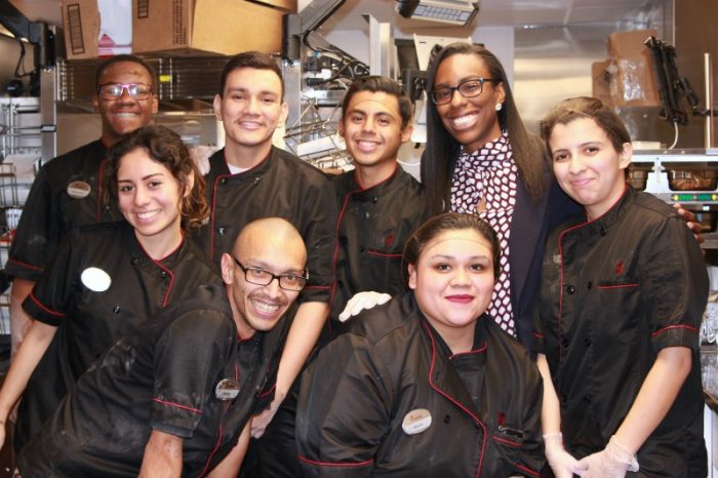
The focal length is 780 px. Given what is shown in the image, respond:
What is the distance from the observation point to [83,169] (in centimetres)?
270

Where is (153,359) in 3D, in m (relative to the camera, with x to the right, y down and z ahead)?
(-0.48, 0.28, 1.80)

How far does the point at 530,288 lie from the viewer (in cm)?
229

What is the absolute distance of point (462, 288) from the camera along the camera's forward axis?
1.94m

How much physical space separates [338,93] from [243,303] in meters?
1.90

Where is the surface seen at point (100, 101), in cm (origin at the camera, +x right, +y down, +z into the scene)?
(-92, -49, 275)

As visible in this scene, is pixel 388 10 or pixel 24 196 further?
pixel 388 10

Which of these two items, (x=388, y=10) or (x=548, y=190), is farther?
(x=388, y=10)

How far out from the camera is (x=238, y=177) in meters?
2.41

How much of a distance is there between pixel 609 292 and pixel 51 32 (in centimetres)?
275

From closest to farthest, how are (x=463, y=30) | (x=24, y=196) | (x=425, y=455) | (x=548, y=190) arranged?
(x=425, y=455) < (x=548, y=190) < (x=24, y=196) < (x=463, y=30)

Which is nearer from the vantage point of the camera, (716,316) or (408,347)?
(408,347)

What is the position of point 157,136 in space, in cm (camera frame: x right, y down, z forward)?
(-56, -28, 215)

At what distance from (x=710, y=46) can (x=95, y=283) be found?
3789 millimetres

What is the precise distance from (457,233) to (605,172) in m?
0.45

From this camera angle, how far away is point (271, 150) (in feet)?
8.16

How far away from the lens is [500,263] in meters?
2.16

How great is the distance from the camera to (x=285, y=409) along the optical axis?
230cm

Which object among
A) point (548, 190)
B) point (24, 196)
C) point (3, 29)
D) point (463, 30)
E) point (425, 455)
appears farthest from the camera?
point (463, 30)

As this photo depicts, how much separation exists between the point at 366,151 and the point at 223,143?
5.26 feet

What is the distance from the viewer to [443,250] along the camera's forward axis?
1.97 m

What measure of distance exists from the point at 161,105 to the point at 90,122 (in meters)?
0.68

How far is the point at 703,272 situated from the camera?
1.98 metres
